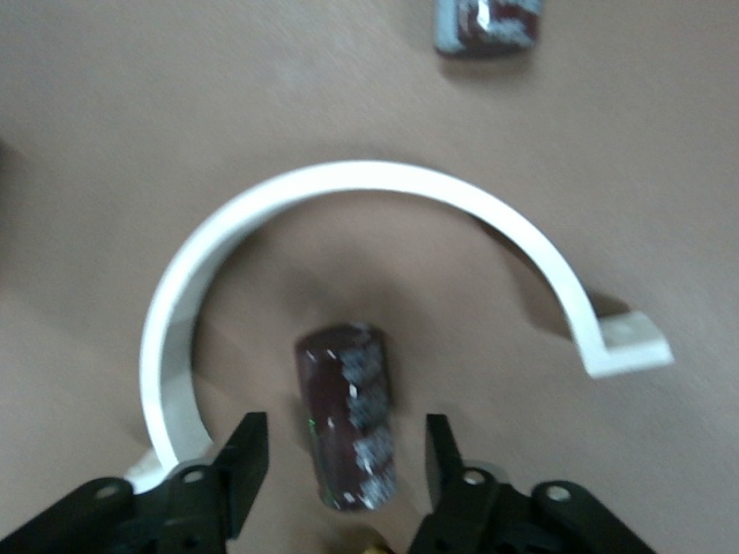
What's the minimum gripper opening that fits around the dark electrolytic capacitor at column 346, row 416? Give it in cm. 2.9 cm
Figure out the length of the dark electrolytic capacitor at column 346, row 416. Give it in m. 0.066 m
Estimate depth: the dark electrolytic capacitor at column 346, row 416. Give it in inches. 5.9 in
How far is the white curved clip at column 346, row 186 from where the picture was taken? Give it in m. 0.141 m
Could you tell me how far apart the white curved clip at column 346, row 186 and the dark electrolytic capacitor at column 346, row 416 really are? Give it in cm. 7.6 cm
